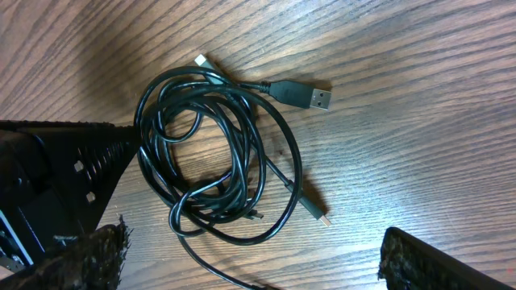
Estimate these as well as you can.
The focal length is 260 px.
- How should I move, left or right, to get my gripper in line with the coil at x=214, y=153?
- Left
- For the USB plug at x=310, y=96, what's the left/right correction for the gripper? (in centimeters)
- Right: 3.5 cm
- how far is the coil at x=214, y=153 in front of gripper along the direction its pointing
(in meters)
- 0.125 m
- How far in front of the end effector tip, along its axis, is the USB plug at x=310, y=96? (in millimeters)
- 96 mm
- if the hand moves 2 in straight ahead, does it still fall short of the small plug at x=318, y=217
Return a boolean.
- True
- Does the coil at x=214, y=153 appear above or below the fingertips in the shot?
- Above
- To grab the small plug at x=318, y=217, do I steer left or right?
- Right
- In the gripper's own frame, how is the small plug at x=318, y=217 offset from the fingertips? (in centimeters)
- Right: 4.7 cm, down: 6.2 cm, forward: 8.6 cm
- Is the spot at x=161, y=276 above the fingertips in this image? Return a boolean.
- False
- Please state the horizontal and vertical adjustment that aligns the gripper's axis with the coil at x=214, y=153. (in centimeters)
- Left: 3.5 cm, down: 2.8 cm
